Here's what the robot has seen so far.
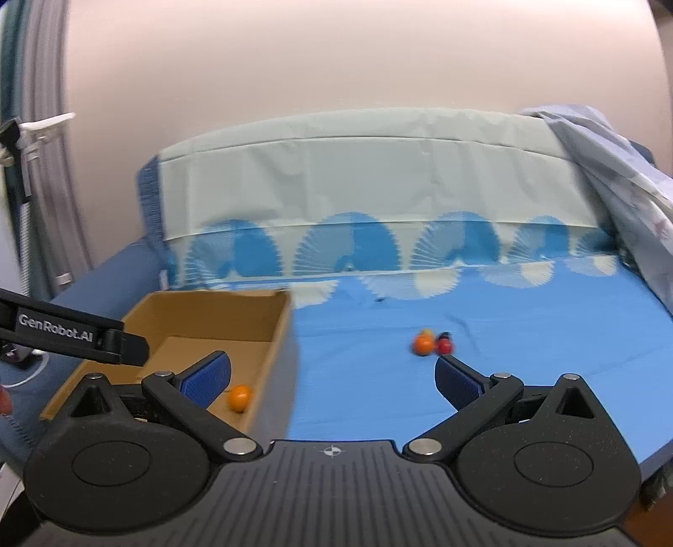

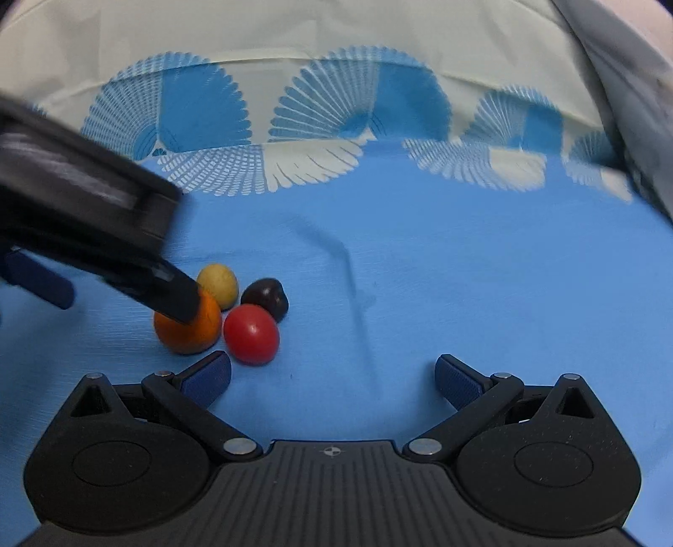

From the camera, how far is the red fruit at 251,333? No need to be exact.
Approx. 15 cm.
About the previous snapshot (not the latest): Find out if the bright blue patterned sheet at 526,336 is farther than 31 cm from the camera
Yes.
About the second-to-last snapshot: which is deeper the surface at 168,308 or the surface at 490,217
The surface at 490,217.
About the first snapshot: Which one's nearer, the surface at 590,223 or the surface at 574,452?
The surface at 574,452.
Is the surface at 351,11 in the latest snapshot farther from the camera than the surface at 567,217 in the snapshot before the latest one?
No.
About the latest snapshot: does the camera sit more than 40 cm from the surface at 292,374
No.
